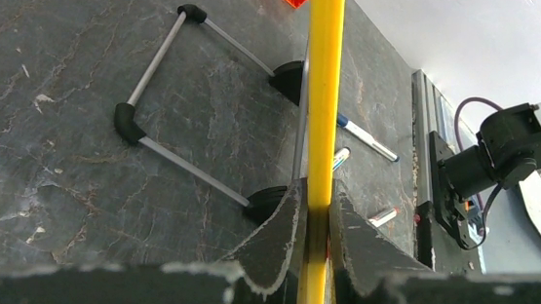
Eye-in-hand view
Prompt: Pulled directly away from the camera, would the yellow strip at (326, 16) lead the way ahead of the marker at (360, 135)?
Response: No.

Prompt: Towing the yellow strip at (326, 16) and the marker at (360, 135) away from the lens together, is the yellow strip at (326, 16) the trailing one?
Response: Yes.

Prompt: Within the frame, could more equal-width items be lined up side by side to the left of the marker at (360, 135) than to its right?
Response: Yes.

